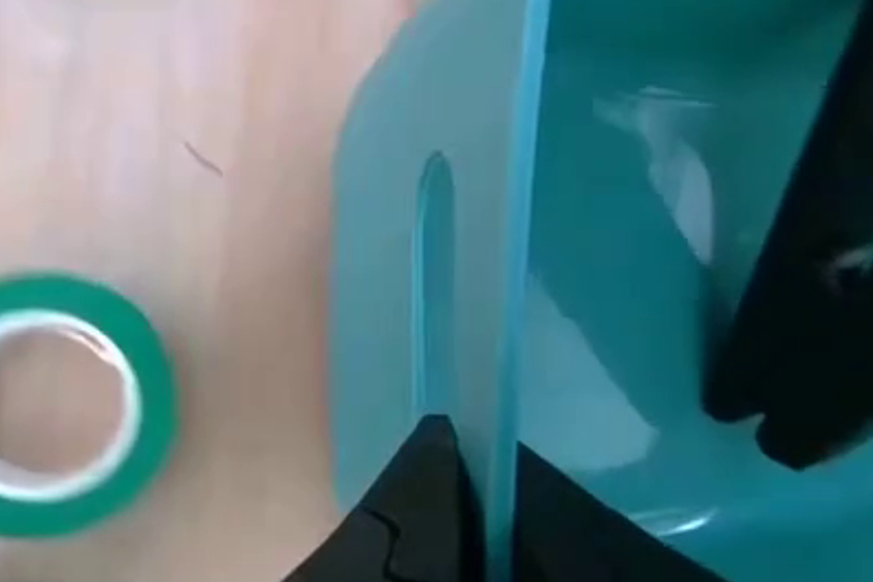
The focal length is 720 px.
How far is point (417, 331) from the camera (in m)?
0.119
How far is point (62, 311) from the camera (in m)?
0.165
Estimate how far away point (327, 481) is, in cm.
20.7
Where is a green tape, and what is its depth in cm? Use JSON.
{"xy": [12, 503], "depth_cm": 15.9}
